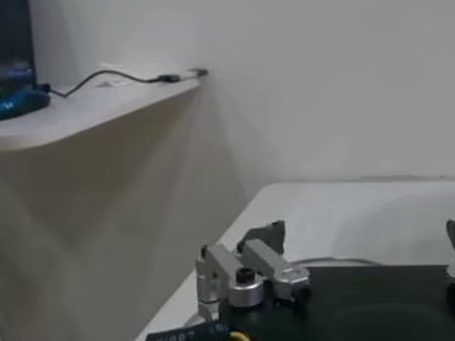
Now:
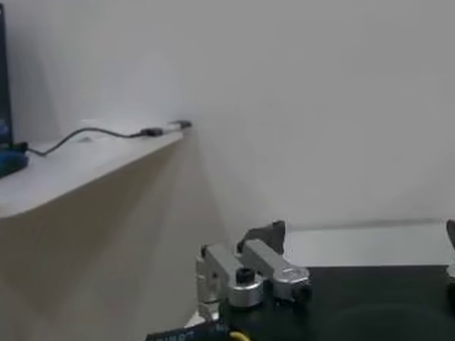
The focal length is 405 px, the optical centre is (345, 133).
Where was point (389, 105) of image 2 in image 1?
[407, 58]
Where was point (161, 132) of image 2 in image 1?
[178, 78]
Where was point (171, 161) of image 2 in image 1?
[188, 109]
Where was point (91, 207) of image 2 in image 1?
[111, 151]
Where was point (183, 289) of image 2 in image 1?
[199, 234]
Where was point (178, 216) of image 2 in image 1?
[195, 162]
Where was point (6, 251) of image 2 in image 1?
[34, 190]
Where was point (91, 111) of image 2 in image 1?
[110, 56]
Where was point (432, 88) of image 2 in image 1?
[452, 41]
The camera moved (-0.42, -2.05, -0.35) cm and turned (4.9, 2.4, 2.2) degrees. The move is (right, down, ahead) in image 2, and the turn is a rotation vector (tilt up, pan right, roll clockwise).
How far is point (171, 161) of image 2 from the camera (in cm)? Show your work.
Same point in image 1: (188, 109)
Lens distortion: small
Without the rotation = (188, 109) rotated by (-4.9, -2.4, -2.2) degrees = (168, 150)
Parallax in y = 150 − 161 = -11 px
Pixels from centre = 150 − 133 = 17 px
Depth = (focal length × move down − pixels from centre × move ahead) / parallax = (405 × (-2.05) − 17 × (-0.35)) / (-11) = (-830.25 − (-5.95)) / (-11) = -824.3 / (-11) = 74.9 cm
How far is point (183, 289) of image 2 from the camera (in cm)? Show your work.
Same point in image 1: (199, 234)
Lens distortion: small
Without the rotation = (199, 234) rotated by (-4.9, -2.4, -2.2) degrees = (180, 280)
Parallax in y = 280 − 289 = -9 px, too small to triangulate
Depth ≈ 78.6 cm
